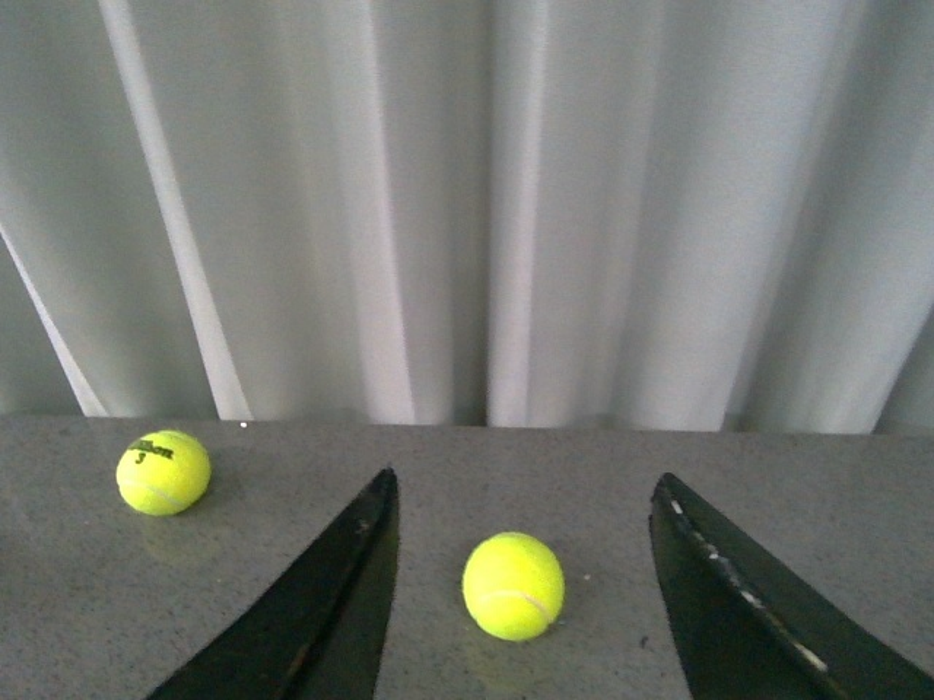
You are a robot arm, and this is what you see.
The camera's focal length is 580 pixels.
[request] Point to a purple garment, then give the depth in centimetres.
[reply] I can't see the purple garment here.
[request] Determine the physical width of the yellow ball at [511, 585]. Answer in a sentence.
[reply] Width-wise, the yellow ball at [511, 585] comes in at 6.7cm.
